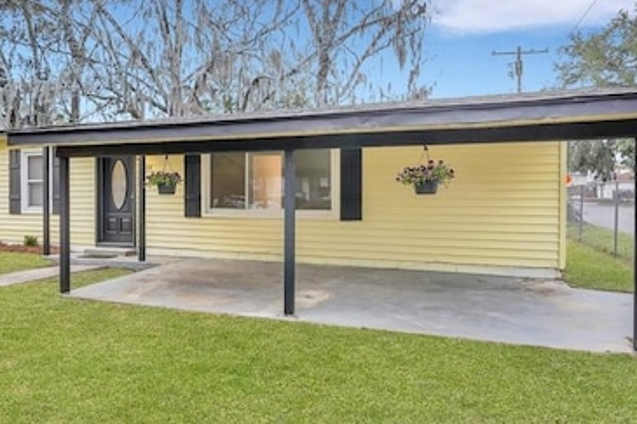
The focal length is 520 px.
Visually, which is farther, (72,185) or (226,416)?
(72,185)

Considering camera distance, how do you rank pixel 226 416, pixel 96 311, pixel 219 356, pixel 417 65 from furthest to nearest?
1. pixel 417 65
2. pixel 96 311
3. pixel 219 356
4. pixel 226 416

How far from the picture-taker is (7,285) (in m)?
6.43

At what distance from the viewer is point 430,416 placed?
127 inches

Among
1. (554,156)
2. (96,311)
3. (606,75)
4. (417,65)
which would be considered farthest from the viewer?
(606,75)

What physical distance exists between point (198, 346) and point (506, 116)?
9.98 feet

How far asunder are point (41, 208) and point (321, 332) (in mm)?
7694

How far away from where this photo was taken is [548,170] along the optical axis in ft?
25.6

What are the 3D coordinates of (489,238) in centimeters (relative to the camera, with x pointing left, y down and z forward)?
(-240, 37, 809)

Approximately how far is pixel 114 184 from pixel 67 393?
6.96 m

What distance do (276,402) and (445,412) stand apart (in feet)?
3.29

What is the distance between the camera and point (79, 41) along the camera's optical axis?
56.7 ft

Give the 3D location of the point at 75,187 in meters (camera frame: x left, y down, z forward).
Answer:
(4.76, -0.48, 9.66)

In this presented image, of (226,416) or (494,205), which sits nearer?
(226,416)

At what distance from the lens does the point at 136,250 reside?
932 cm

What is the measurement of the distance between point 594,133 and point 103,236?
8.15 m

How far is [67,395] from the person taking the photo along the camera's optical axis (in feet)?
10.5

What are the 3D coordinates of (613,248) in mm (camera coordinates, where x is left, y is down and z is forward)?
(-5542, 687, 11122)

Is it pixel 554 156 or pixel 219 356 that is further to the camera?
pixel 554 156

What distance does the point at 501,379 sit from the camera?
3.86 meters

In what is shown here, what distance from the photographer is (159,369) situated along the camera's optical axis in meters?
3.74

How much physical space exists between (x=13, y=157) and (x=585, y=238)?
13307 millimetres

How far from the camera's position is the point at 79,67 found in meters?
17.2
